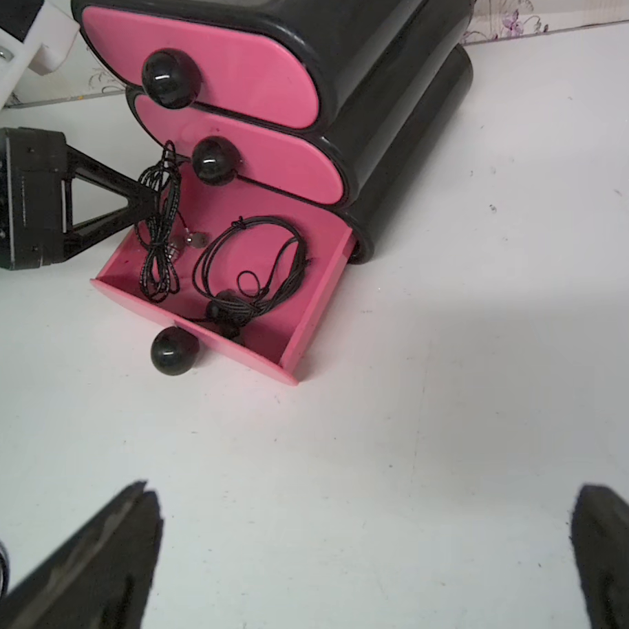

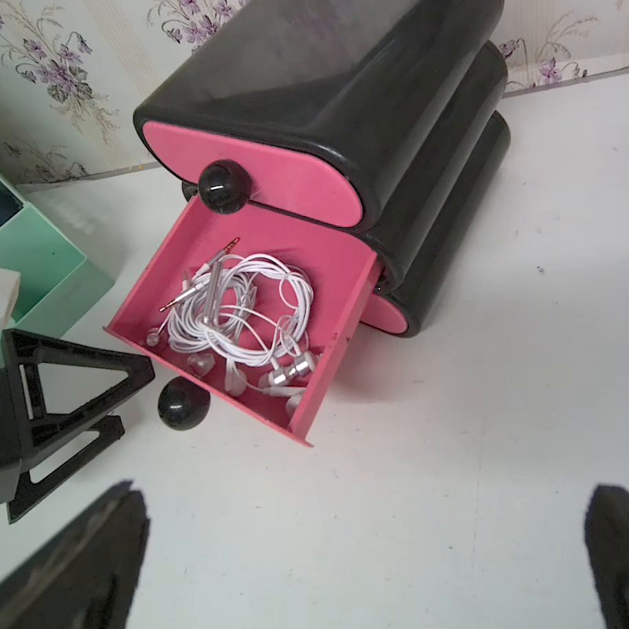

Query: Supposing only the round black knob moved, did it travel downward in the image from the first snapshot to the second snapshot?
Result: yes
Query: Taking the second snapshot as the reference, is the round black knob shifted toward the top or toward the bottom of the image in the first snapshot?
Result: toward the top
